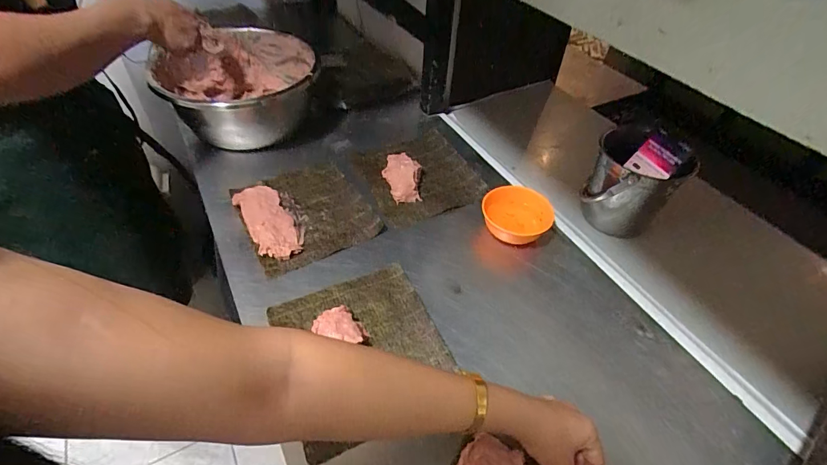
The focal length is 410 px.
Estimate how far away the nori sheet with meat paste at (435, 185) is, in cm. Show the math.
Opposite edges: (350, 161), (487, 189)
Actual size ≈ 24.7 cm
Apparent size = sqrt((487 - 350)^2 + (189 - 161)^2) = 140 px
Distance from the camera = focal length * actual size / apparent size = 410 * 24.7 / 140 = 72.3 cm
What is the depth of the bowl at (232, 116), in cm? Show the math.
Opposite edges: (146, 78), (316, 78)
Actual size ≈ 33.2 cm
Apparent size = 316 - 146 = 170 px
Distance from the camera = focal length * actual size / apparent size = 410 * 33.2 / 170 = 80.1 cm
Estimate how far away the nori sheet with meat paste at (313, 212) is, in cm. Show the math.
Opposite edges: (255, 252), (372, 206)
Actual size ≈ 20.1 cm
Apparent size = sqrt((372 - 255)^2 + (252 - 206)^2) = 126 px
Distance from the camera = focal length * actual size / apparent size = 410 * 20.1 / 126 = 65.4 cm
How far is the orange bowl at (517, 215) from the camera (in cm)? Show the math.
Opposite edges: (482, 215), (555, 215)
Actual size ≈ 11.1 cm
Apparent size = 555 - 482 = 73 px
Distance from the camera = focal length * actual size / apparent size = 410 * 11.1 / 73 = 62.3 cm
